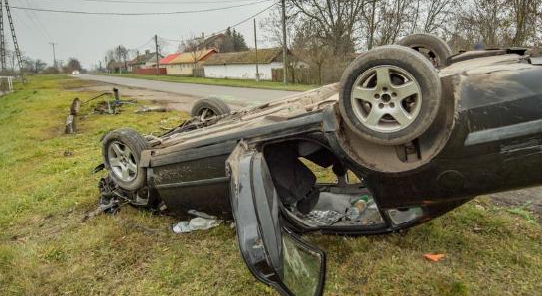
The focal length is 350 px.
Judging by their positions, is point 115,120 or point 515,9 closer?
point 115,120

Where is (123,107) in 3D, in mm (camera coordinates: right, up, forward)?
(-5041, 1405, 12669)

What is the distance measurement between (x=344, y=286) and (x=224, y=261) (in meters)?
0.99

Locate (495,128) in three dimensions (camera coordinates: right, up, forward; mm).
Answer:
(1299, 112, 1933)

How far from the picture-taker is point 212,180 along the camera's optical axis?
3038 mm

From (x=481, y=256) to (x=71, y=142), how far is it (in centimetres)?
789

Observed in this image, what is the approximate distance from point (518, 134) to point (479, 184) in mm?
372

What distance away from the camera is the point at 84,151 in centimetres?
703

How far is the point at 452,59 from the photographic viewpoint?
2.87m

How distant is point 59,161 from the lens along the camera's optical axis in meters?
6.41

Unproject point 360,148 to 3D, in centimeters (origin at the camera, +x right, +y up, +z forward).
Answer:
(62, 0, 238)

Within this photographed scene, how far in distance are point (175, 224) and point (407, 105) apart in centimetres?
254

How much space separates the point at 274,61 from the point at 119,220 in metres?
41.5

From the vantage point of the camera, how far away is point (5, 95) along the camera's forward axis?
23690 mm

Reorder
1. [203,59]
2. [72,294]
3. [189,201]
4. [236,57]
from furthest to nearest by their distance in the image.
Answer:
[203,59] > [236,57] > [189,201] > [72,294]

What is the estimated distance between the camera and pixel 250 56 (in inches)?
1823

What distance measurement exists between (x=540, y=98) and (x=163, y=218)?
3.42 meters

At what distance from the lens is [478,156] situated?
79.1 inches

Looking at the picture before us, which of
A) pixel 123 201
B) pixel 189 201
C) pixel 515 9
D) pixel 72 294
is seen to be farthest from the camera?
pixel 515 9

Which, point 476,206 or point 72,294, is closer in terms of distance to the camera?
point 72,294

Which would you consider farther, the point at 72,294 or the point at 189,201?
the point at 189,201

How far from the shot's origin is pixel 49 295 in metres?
2.68

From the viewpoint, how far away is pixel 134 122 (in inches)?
374
